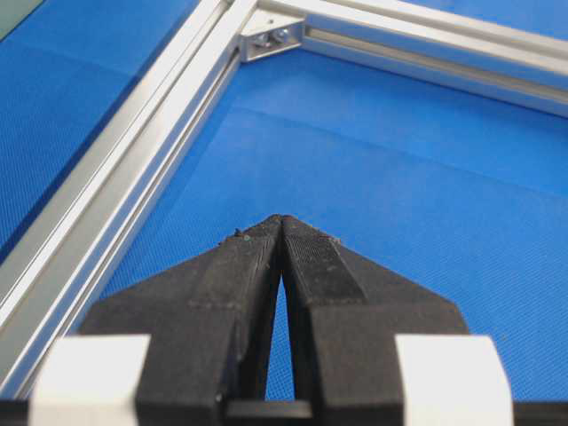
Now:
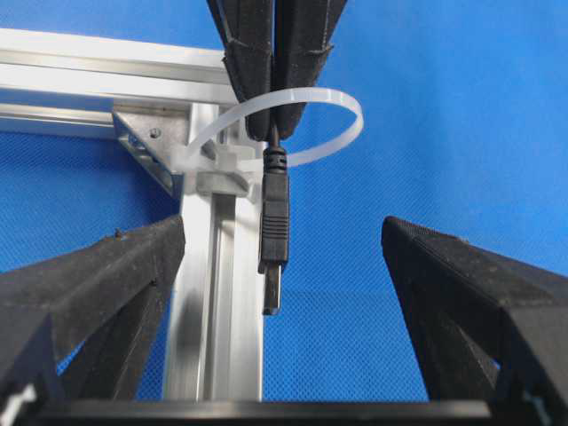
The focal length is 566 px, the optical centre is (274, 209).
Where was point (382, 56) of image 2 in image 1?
out of view
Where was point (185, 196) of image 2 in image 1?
out of view
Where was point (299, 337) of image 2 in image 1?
out of view
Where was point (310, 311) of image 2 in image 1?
out of view
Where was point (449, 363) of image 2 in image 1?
on the gripper
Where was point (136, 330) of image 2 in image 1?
on the gripper
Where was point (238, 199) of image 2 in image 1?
out of view
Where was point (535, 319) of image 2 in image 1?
on the gripper
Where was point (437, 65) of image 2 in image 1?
out of view
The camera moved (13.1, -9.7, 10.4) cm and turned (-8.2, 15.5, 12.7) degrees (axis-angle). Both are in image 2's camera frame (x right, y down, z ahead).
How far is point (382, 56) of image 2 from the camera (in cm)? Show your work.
In image 1: out of view, so can't triangulate
Estimated depth ≈ 28.7 cm
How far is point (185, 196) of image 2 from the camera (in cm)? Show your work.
In image 1: out of view, so can't triangulate
Estimated depth ≈ 20.1 cm
